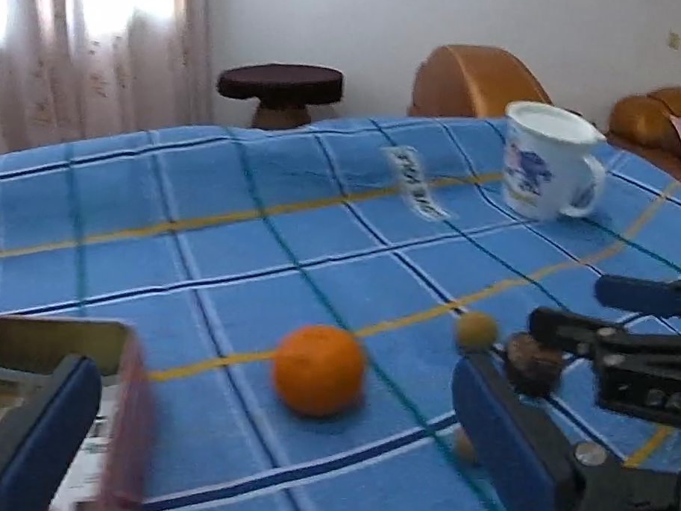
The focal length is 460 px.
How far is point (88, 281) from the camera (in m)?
0.309
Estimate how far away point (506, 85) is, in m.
1.218
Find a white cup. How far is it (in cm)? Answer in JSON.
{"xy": [554, 175], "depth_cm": 36.7}
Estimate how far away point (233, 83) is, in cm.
200.3
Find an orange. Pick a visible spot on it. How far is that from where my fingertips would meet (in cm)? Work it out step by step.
Where the fingertips would meet: pixel (273, 351), depth: about 13.1 cm
Orange: pixel (318, 370), depth: about 20.3 cm
Forward = object depth - fingertip depth = 20.3 - 13.1 = 7.2 cm
Right of the fingertips: about 2.1 cm
Down from the fingertips: about 2.8 cm
Total distance = sqrt(forward^2 + right^2 + down^2) = sqrt(7.2^2 + 2.1^2 + 2.8^2) = 8.0 cm
